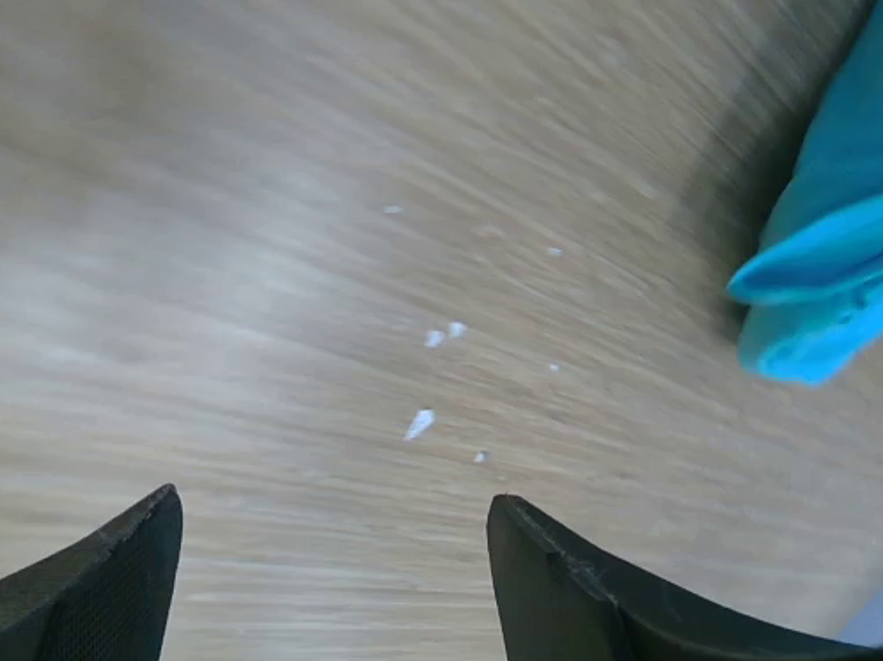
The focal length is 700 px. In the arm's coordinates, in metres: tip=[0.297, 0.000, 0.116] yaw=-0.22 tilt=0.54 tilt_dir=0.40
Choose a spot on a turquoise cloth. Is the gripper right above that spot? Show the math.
Turquoise cloth: pixel (832, 280)
Where the gripper would land: (200, 312)
Gap right in the picture ≈ 0.266 m
Gap up in the picture ≈ -0.017 m (as if seen from straight overhead; perspective puts the point's pixel above the landing spot)
Picture right, in the arm's axes = (cos(yaw), sin(yaw)) = (cos(-0.22), sin(-0.22)) = (0.976, -0.218)
Picture up, in the arm's axes = (-sin(yaw), cos(yaw)) = (0.218, 0.976)
Move = gap right × picture right + gap up × picture up = 0.266 × (0.976, -0.218) + (-0.017) × (0.218, 0.976) = (0.256, -0.075) m
New position = tip + move = (0.297, 0.000) + (0.256, -0.075) = (0.553, -0.075) m
Length of the move = √(0.256² + (-0.075)²) = 0.267 m
Lined up (within 0.02 m)? 0.267 ≥ 0.02, so no
